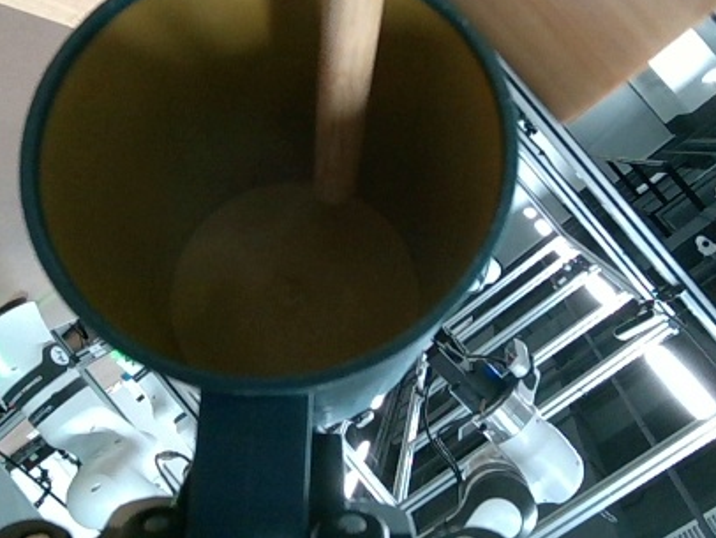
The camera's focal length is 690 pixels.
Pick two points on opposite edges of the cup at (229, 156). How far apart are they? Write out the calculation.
True size ≈ 8.3 cm
Opposite edges: (35, 96), (497, 239)
Size in pixels = √((497 - 35)² + (239 - 96)²) = 484 px
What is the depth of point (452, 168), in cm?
14.1
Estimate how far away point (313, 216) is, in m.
0.20
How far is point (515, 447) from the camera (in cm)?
101.2
